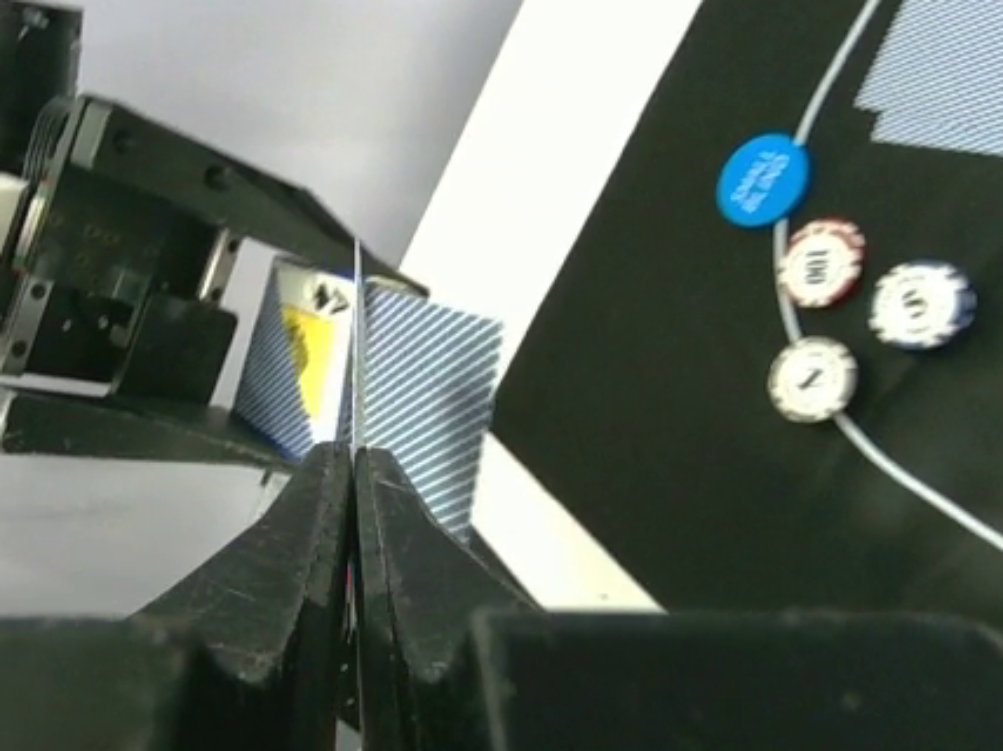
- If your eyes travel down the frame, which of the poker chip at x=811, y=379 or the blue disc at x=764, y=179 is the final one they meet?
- the poker chip
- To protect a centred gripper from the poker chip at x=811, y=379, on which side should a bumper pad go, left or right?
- right
